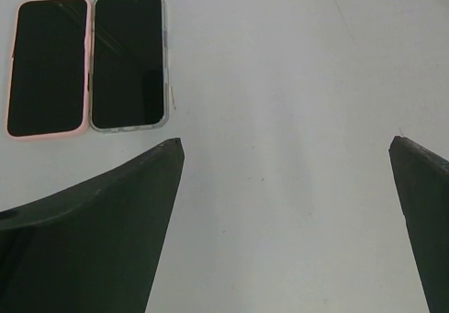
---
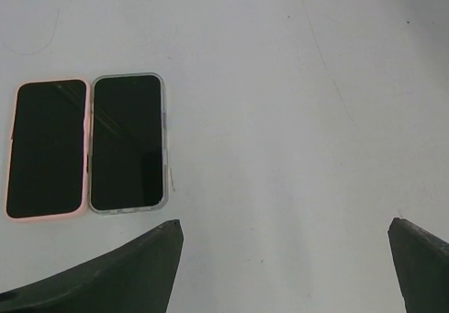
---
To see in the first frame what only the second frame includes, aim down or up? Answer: up
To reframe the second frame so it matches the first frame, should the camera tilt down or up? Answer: down
